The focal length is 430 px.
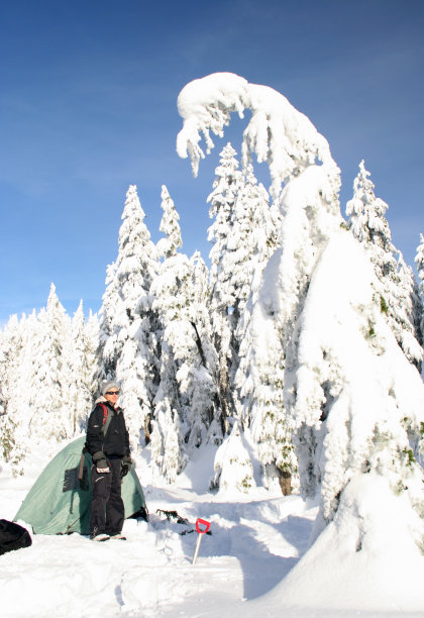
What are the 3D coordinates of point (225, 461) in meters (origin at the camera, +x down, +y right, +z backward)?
(6.26, 0.56, -17.72)

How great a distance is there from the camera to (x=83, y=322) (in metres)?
48.1

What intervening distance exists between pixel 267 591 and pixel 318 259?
11.6 feet

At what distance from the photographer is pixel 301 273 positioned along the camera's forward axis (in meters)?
5.13

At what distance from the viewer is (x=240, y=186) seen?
86.1ft

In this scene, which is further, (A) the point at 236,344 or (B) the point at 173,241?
(A) the point at 236,344

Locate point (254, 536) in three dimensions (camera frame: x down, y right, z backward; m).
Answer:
(3.65, 0.69, -6.95)

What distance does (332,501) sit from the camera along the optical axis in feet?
14.3

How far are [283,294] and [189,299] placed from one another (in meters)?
16.7

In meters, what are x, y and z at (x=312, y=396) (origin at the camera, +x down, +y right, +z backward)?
(0.90, 1.04, -4.48)

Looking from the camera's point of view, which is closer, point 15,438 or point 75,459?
point 75,459

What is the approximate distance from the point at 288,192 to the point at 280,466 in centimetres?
1338

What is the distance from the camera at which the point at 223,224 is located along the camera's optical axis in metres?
26.5

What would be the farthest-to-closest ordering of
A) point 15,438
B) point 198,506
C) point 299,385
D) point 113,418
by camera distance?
point 15,438 → point 198,506 → point 113,418 → point 299,385

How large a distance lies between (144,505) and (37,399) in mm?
36555

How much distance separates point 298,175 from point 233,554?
515cm

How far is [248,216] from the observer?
81.2 ft

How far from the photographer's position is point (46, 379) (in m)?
41.6

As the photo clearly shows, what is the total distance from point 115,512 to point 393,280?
21.6 meters

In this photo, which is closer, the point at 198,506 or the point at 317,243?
the point at 317,243

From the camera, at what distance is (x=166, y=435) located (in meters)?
21.6

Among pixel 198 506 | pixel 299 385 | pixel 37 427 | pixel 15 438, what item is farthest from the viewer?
pixel 37 427

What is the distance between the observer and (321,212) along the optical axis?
512 centimetres
